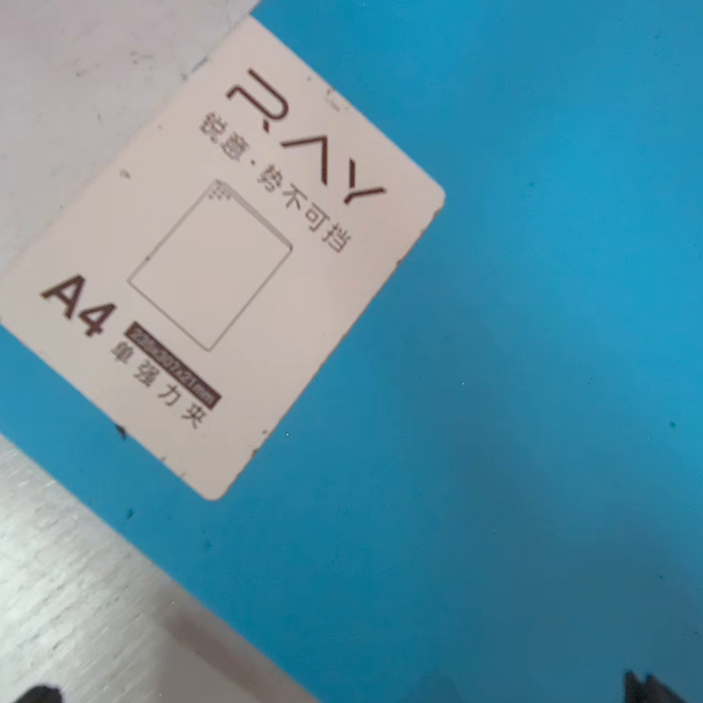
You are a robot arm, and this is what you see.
will need to grip the white label sticker, how wide is it
Measure in cm. No need to be exact. Reply in plain English. Answer: The real width of the white label sticker is roughly 8 centimeters.
Give the depth of the white label sticker relative to the camera. Measure in cm. No need to be exact. Reply in plain English. Answer: Measured from the camera, the white label sticker is 12 centimeters away.
